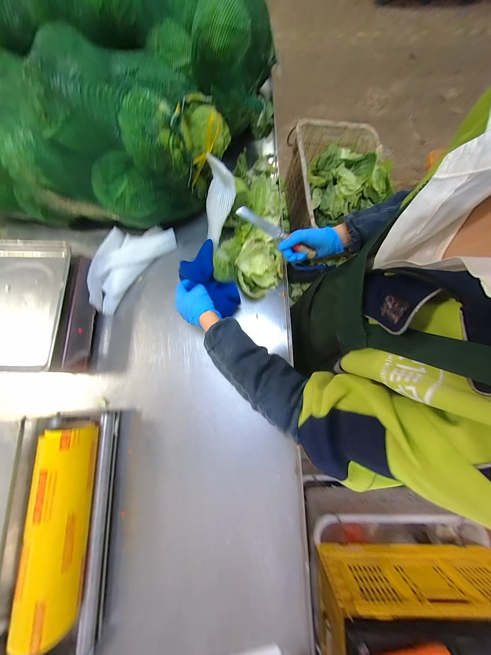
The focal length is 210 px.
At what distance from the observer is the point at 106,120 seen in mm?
423

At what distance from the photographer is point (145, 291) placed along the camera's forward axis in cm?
62.3

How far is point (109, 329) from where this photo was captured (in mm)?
619

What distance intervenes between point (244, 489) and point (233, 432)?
14.4 centimetres

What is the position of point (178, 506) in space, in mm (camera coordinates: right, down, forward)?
(-177, 471, 555)

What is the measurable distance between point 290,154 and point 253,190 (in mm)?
1423

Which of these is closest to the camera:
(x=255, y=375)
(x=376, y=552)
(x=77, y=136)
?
(x=255, y=375)

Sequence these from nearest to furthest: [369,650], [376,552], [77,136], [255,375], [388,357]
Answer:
[388,357] < [255,375] < [77,136] < [369,650] < [376,552]

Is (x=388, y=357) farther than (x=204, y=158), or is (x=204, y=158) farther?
(x=204, y=158)

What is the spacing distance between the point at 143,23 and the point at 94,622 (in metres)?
1.312

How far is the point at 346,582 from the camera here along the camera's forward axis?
0.618m

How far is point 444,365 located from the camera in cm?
16.7

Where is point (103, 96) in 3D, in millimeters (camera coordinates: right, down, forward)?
(-270, -439, 400)

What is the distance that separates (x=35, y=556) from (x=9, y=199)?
86.6cm

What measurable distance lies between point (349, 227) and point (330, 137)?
1168mm

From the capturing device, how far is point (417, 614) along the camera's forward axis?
20.75 inches

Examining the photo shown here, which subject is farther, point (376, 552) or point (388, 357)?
point (376, 552)

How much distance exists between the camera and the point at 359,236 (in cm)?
43.9

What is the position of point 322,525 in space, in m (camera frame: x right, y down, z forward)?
(0.275, 0.707, 0.753)

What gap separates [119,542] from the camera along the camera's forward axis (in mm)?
519

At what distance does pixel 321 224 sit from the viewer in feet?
3.447

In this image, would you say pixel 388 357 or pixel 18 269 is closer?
pixel 388 357

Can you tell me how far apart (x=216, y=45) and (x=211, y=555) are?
3.983 ft
